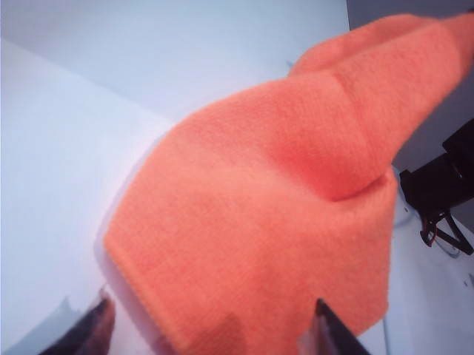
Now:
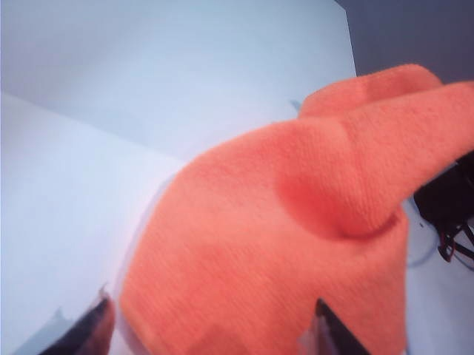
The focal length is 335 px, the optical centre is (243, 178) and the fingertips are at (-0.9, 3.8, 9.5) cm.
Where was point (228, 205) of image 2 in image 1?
[221, 164]
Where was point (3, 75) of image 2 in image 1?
out of view
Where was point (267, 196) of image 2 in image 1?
[261, 156]
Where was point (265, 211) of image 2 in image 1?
[259, 171]
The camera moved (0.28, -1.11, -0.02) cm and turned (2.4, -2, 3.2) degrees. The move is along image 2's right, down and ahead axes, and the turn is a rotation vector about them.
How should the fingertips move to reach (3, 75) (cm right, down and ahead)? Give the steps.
In image 1: out of view, so can't triangulate
Depth by eye ≈ 17.1 cm
Right of the camera = (x - centre x) · depth / focal length = (3 - 243) · 17.1 / 335 = -12.3 cm
Down from the camera = (y - centre y) · depth / focal length = (75 - 178) · 17.1 / 335 = -5.3 cm
Offset = (right, down, depth) - fingertips = (-12.3, -5.3, 17.1) - (-0.9, 3.8, 9.5) = (-11.4, -9.1, 7.6) cm
Between the fingers? no
